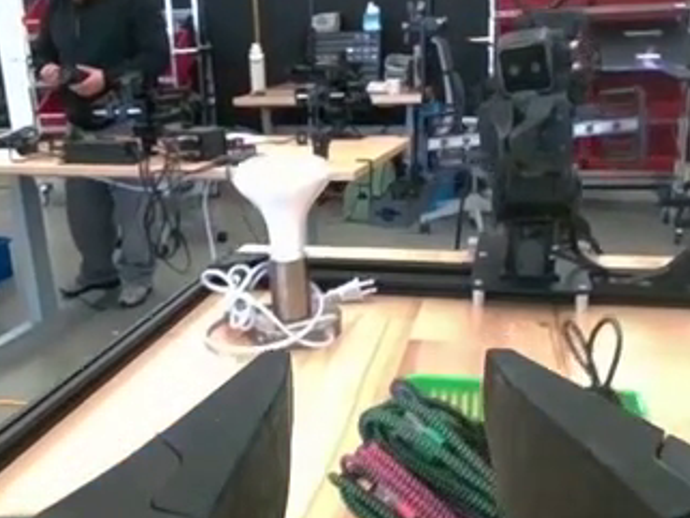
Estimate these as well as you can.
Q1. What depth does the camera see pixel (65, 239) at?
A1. 3.61m

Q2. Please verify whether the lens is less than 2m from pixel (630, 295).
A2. Yes

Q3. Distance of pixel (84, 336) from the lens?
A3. 2.89m

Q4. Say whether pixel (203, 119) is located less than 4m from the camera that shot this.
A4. Yes

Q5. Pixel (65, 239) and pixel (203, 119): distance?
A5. 1.46m

